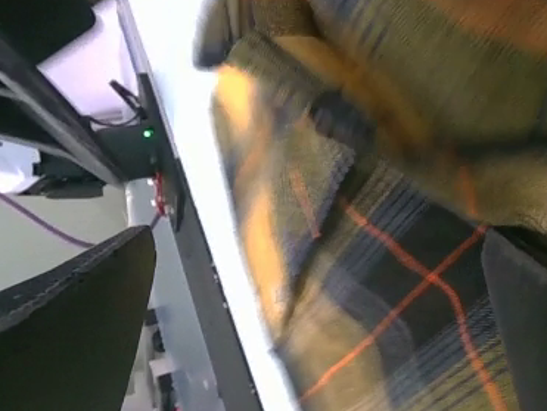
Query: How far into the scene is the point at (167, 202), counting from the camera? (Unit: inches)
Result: 26 inches
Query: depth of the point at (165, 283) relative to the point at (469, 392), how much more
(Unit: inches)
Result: 27 inches
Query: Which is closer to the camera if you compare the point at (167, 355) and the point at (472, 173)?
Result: the point at (472, 173)
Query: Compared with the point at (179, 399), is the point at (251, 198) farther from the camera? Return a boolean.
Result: false
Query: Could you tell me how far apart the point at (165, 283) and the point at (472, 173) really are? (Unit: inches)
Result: 29 inches
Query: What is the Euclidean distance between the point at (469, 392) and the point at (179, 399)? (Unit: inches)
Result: 32 inches
